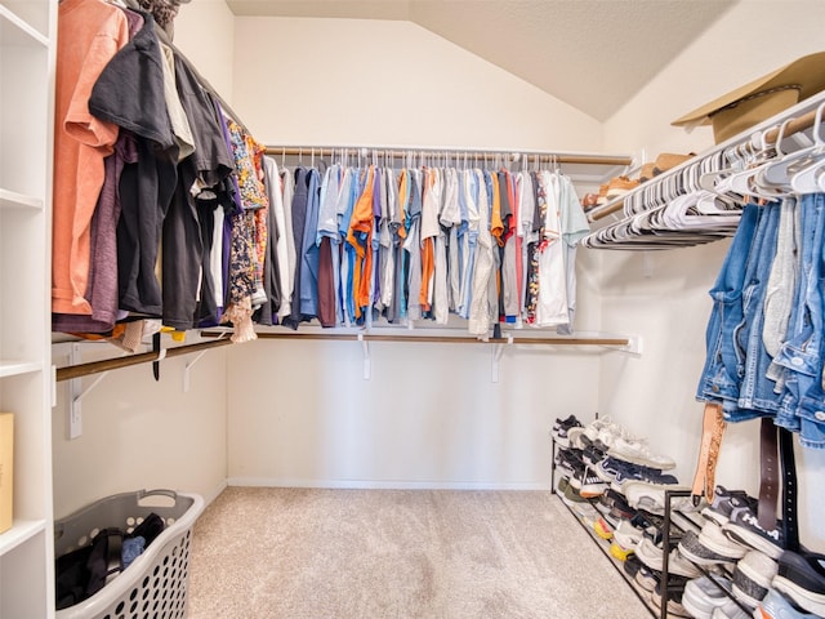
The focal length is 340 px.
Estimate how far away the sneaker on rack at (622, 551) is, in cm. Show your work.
Edges: (610, 545), (633, 554)
Physical size ≈ 10.6 cm
Size in the image = sqrt((633 - 610)^2 + (554 - 545)^2) = 25 px
Depth = focal length * physical size / size in the image = 340 * 10.6 / 25 = 144.2 cm
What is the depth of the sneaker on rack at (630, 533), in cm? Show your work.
Edges: (616, 527), (640, 540)
Physical size ≈ 11.6 cm
Size in the image = sqrt((640 - 616)^2 + (540 - 527)^2) = 27 px
Depth = focal length * physical size / size in the image = 340 * 11.6 / 27 = 146.1 cm
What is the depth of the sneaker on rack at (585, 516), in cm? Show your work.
Edges: (572, 502), (591, 527)
Physical size ≈ 16.9 cm
Size in the image = sqrt((591 - 572)^2 + (527 - 502)^2) = 31 px
Depth = focal length * physical size / size in the image = 340 * 16.9 / 31 = 185.4 cm
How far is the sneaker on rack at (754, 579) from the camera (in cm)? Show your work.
Edges: (767, 556), (739, 602)
Physical size ≈ 14.0 cm
Size in the image = sqrt((767 - 739)^2 + (602 - 556)^2) = 54 px
Depth = focal length * physical size / size in the image = 340 * 14.0 / 54 = 88.1 cm
